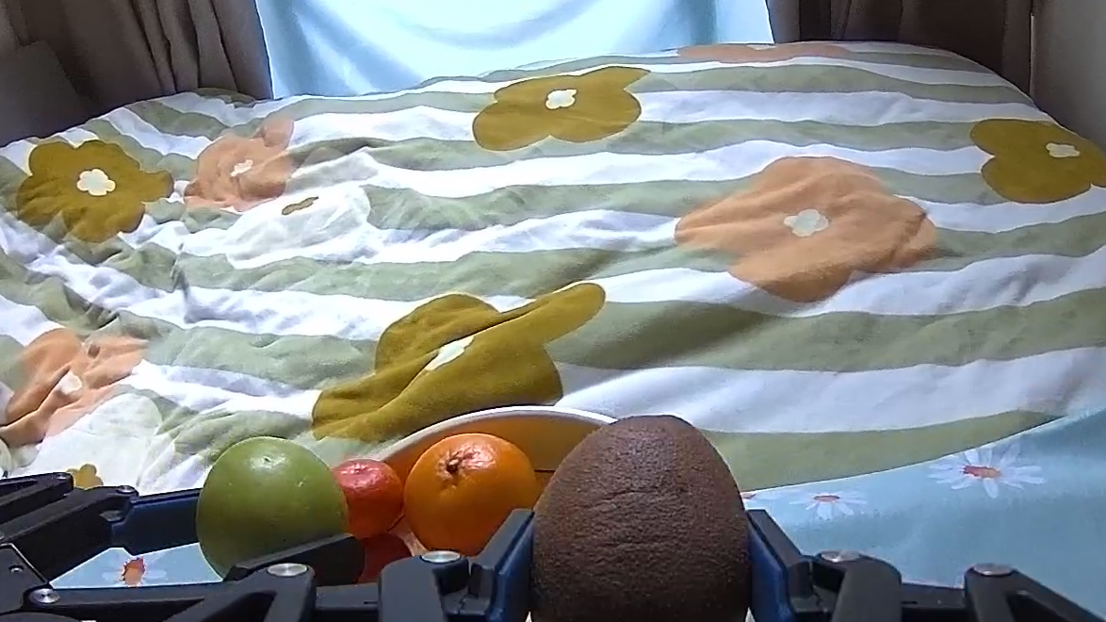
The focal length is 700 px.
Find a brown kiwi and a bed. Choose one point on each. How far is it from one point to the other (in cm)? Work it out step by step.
Brown kiwi: pixel (641, 543), depth ≈ 11.7 cm
Bed: pixel (721, 204), depth ≈ 81.5 cm
Difference across the image ≈ 23.9 cm
Depth difference = 81.5 - 11.7 = 69.8 cm
Distance = √(difference across the image² + depth difference²) = √(23.9² + 69.8²) = 73.8 cm
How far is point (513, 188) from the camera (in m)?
0.886
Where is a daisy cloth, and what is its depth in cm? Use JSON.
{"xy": [1097, 496], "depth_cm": 28.8}
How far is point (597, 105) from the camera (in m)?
0.999
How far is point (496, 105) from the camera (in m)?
1.050
